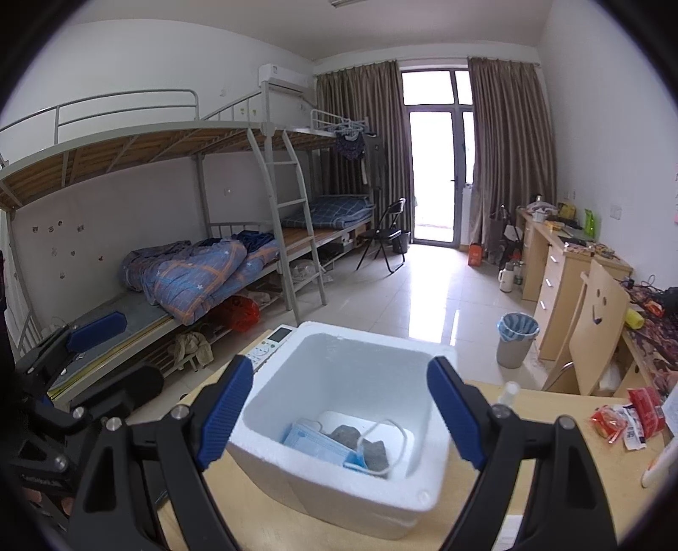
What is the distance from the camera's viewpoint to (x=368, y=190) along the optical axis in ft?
11.18

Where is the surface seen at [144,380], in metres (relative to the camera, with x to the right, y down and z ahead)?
(-0.086, 0.041, 0.085)

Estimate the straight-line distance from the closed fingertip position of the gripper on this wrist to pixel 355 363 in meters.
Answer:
0.16

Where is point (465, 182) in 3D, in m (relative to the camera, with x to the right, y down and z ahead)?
(1.668, -1.409, 2.954)

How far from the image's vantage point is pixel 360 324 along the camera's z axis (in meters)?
1.90

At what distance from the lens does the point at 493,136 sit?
235.8 cm

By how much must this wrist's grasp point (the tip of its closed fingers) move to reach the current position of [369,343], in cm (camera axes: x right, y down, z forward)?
(3.0, 2.1, 13.5)

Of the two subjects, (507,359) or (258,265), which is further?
(258,265)

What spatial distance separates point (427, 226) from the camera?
349.7cm

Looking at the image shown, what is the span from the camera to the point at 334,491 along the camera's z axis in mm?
128

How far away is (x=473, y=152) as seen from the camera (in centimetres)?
270.9

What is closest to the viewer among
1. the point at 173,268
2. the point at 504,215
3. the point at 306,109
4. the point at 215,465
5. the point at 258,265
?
the point at 215,465

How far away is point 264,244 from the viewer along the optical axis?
1.79 m

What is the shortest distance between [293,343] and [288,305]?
1.89 meters

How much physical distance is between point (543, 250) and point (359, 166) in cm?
262.3

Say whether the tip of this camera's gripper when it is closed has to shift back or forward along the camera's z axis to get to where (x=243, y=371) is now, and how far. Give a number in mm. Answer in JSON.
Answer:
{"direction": "back", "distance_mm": 27}

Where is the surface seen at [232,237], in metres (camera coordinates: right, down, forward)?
(-0.767, -0.366, 1.727)

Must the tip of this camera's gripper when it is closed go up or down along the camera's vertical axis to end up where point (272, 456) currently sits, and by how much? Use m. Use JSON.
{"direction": "down", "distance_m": 0.079}

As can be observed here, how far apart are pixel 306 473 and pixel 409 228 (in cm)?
363.6

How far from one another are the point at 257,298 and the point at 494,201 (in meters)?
2.88

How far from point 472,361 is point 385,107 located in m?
3.21

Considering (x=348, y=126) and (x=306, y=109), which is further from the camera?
(x=306, y=109)

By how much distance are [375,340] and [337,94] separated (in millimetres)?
4004

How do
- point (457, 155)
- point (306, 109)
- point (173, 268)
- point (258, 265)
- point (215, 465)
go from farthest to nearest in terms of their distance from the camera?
point (306, 109) → point (457, 155) → point (258, 265) → point (173, 268) → point (215, 465)

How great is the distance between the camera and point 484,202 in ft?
8.96

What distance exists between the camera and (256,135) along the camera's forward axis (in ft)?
5.15
